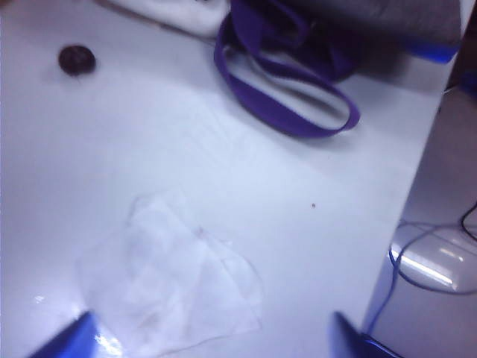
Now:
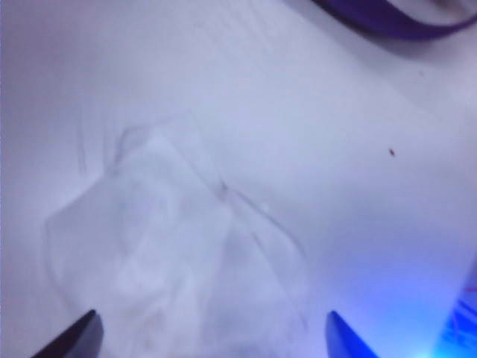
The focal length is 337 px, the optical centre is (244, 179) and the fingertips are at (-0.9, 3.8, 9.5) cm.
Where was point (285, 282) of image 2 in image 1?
[245, 294]
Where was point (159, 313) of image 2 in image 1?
[155, 315]
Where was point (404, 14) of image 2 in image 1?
[311, 123]
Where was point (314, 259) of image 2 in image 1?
[266, 278]
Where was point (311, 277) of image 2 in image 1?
[263, 290]
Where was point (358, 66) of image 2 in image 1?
[288, 154]
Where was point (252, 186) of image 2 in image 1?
[221, 230]
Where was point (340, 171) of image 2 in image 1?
[280, 218]
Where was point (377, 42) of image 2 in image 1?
[299, 140]
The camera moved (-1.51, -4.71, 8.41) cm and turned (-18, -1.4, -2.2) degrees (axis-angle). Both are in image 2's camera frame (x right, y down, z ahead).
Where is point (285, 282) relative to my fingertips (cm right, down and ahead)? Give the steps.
Same point in image 1: (245, 294)
Lens distortion: small
Corrected for the turn = (245, 294) rotated by (18, 1.4, 2.2) degrees = (251, 184)
Disparity in y = 184 - 282 = -98 px
Pixels from centre = 184 - 179 = 5 px
Depth = (focal length × move down - pixels from centre × move ahead) / disparity = (337 × (-4.71) - 5 × 8.41) / (-98) = (-1587.27 - 42.05) / (-98) = -1629.32 / (-98) = 16.6 cm
Right of the camera = (x - centre x) × depth / focal length = (285 - 244) × 16.6 / 337 = 2.0 cm
Down from the camera = (y - centre y) × depth / focal length = (282 - 179) × 16.6 / 337 = 5.1 cm
From the fingertips = (right, down, depth) - fingertips = (2.0, 5.1, 16.6) - (-0.9, 3.8, 9.5) = (2.9, 1.3, 7.1) cm
Is that point where the fingertips would close? no
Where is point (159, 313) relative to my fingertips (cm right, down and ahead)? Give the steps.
Same point in image 1: (155, 315)
Lens distortion: small
Corrected for the turn = (155, 315) rotated by (18, 1.4, 2.2) degrees = (167, 199)
Disparity in y = 199 - 313 = -114 px
Pixels from centre = 199 - 179 = 20 px
Depth = (focal length × move down - pixels from centre × move ahead) / disparity = (337 × (-4.71) - 20 × 8.41) / (-114) = (-1587.27 - 168.2) / (-114) = -1755.47 / (-114) = 15.4 cm
Right of the camera = (x - centre x) × depth / focal length = (159 - 244) × 15.4 / 337 = -3.9 cm
Down from the camera = (y - centre y) × depth / focal length = (313 - 179) × 15.4 / 337 = 6.1 cm
From the fingertips = (right, down, depth) - fingertips = (-3.9, 6.1, 15.4) - (-0.9, 3.8, 9.5) = (-3.0, 2.3, 5.9) cm
Is that point where the fingertips would close? no
